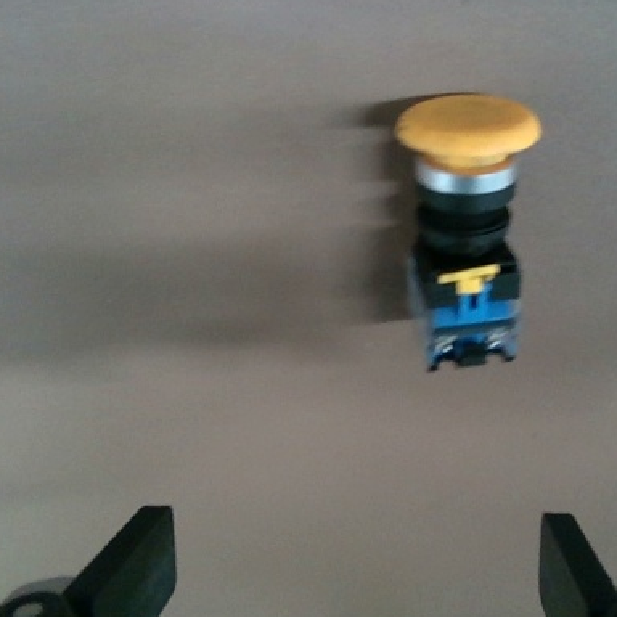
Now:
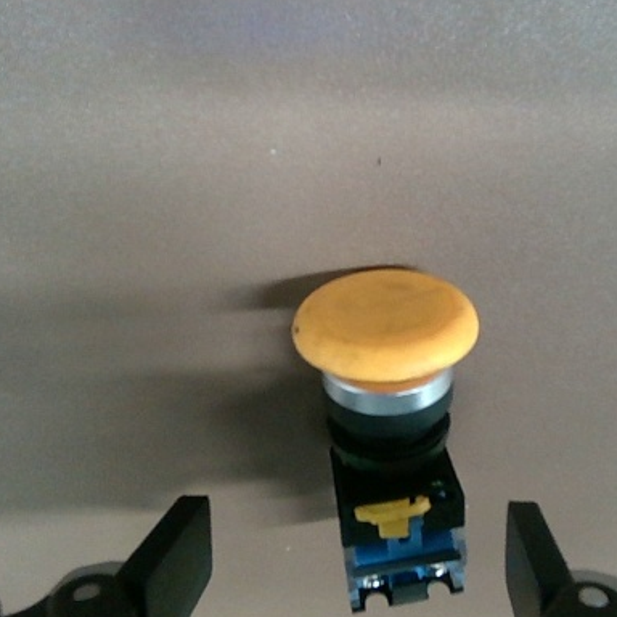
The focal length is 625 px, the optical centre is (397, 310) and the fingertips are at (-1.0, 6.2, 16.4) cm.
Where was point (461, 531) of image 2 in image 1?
[517, 303]
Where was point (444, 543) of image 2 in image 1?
[503, 314]
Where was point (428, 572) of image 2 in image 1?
[487, 344]
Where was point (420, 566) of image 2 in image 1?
[483, 333]
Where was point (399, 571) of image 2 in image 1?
[467, 336]
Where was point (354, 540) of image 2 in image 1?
[434, 304]
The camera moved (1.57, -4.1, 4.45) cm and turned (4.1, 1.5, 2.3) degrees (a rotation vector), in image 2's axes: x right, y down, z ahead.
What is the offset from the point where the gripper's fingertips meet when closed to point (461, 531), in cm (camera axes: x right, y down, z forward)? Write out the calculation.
In image 1: (517, 303)
Lens distortion: small
With the camera's turn undone = (517, 303) rotated by (-4.1, -1.5, -2.3) degrees = (501, 343)
Disparity in y = 343 − 531 = -188 px
Pixels from centre = 343 − 310 = 33 px
Depth = (focal length × move down − pixels from centre × move ahead) ÷ disparity = (625 × (-4.1) − 33 × 4.45) ÷ (-188) = (-2562.5 − 146.85) ÷ (-188) = -2709.35 ÷ (-188) = 14.4 cm
Right of the camera = (x − centre x) × depth ÷ focal length = (461 − 397) × 14.4 ÷ 625 = 1.5 cm
Down from the camera = (y − centre y) × depth ÷ focal length = (531 − 310) × 14.4 ÷ 625 = 5.1 cm
From the fingertips = (right, down, depth) − fingertips = (1.5, 5.1, 14.4) − (-1.0, 6.2, 16.4) = (2.5, -1.1, -2.0) cm
Would the fingertips close on that exact spot? maybe
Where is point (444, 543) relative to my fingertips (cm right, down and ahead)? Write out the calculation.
In image 1: (503, 314)
Lens distortion: small
With the camera's turn undone = (503, 314) rotated by (-4.1, -1.5, -2.3) degrees = (487, 355)
Disparity in y = 355 − 543 = -188 px
Pixels from centre = 355 − 310 = 45 px
Depth = (focal length × move down − pixels from centre × move ahead) ÷ disparity = (625 × (-4.1) − 45 × 4.45) ÷ (-188) = (-2562.5 − 200.25) ÷ (-188) = -2762.75 ÷ (-188) = 14.7 cm
Right of the camera = (x − centre x) × depth ÷ focal length = (444 − 397) × 14.7 ÷ 625 = 1.1 cm
Down from the camera = (y − centre y) × depth ÷ focal length = (543 − 310) × 14.7 ÷ 625 = 5.5 cm
From the fingertips = (right, down, depth) − fingertips = (1.1, 5.5, 14.7) − (-1.0, 6.2, 16.4) = (2.1, -0.7, -1.7) cm
Would the fingertips close on that exact spot? maybe
